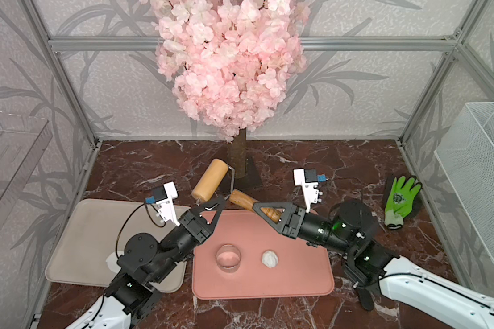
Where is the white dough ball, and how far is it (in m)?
(269, 259), 0.899 m
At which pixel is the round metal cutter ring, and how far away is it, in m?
(228, 256), 0.927 m
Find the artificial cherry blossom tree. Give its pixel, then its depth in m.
(228, 60), 0.642 m
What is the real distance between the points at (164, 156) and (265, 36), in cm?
71.1
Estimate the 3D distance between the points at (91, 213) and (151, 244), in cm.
57.1
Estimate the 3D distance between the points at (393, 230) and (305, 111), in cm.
49.4
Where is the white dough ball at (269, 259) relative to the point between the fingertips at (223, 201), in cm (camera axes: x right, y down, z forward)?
12.0, 18.1, 21.1
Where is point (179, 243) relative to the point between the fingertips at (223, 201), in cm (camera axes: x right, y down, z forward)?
-8.1, 7.3, -6.2
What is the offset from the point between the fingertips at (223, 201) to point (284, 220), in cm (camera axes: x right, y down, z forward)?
12.1, 3.3, -4.7
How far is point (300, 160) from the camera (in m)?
1.167
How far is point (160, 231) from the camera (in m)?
0.645
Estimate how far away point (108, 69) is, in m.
1.045
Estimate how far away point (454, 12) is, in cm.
91.3
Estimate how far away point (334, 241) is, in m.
0.624
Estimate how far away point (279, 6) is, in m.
0.559
